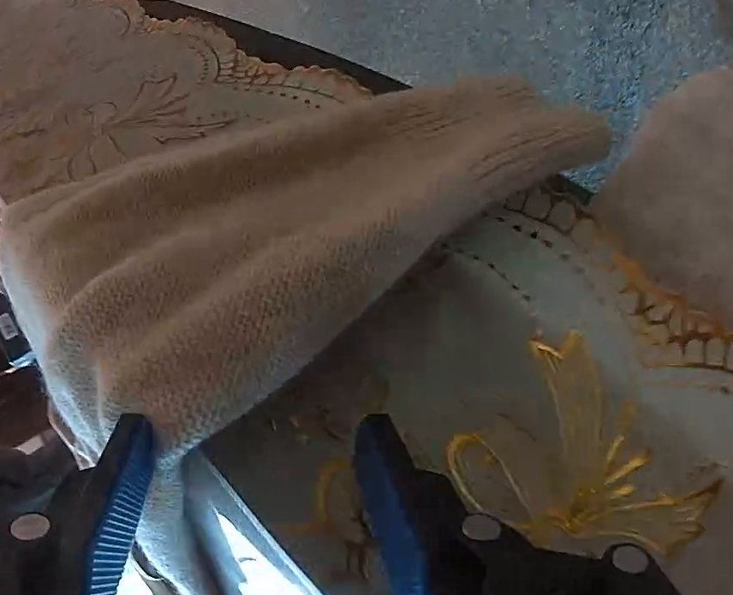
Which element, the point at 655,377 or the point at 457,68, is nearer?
the point at 655,377

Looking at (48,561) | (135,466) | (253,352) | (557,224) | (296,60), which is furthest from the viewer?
(296,60)

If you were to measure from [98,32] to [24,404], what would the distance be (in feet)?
12.006

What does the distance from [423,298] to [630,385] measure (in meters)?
0.070

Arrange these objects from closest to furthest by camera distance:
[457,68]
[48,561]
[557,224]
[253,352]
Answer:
[48,561], [253,352], [557,224], [457,68]

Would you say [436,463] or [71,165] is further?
[71,165]

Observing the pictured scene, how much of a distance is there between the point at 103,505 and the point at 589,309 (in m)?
0.143

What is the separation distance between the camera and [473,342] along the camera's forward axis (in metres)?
0.151

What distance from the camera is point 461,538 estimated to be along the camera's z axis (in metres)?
0.082

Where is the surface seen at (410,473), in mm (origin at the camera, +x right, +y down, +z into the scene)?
(10, 34, 99)

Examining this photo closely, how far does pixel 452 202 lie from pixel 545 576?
0.109 metres

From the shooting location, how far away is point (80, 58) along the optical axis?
27.2cm

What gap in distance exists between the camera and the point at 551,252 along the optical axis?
0.170 meters

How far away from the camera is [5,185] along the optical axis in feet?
0.603

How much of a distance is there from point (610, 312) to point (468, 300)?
0.048 metres

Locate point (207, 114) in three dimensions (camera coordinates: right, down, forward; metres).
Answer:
(-0.072, -0.086, 0.227)

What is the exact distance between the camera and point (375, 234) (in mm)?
141

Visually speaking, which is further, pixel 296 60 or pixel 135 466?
pixel 296 60

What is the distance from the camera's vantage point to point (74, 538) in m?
0.070

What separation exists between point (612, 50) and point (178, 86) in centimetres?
74.6

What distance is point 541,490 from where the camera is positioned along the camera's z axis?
12.8 cm

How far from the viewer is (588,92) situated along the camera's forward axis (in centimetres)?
78.6

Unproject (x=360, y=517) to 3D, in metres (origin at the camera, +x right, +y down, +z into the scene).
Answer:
(0.000, 0.052, 0.117)
